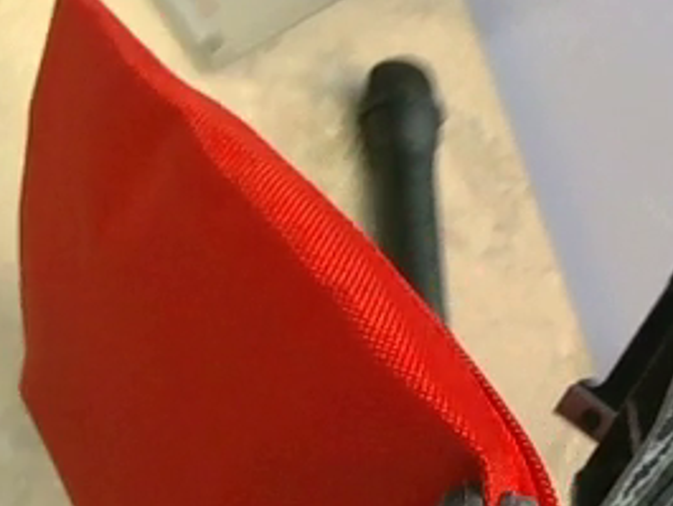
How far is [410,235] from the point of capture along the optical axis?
556mm

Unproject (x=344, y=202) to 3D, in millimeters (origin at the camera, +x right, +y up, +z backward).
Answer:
(6, 27, -564)

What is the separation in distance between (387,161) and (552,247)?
0.837 feet

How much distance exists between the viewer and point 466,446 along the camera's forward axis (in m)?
0.139

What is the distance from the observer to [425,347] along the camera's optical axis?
15.4cm

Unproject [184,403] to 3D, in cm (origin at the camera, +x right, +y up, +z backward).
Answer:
(-2.6, -2.7, -18.3)

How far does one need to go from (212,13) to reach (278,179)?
12.64 inches

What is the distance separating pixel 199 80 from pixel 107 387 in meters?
0.324

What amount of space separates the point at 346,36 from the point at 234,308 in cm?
47.4

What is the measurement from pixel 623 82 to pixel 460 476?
0.671 metres

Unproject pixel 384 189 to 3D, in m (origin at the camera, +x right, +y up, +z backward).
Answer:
(0.029, 0.035, -0.573)

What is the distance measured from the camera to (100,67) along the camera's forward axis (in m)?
0.209

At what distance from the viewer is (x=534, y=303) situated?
0.720 metres

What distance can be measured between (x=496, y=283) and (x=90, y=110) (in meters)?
0.498

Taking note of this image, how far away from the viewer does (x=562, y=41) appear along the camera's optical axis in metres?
0.780

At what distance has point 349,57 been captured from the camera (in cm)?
62.4

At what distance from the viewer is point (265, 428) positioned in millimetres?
168

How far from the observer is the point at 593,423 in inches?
9.48
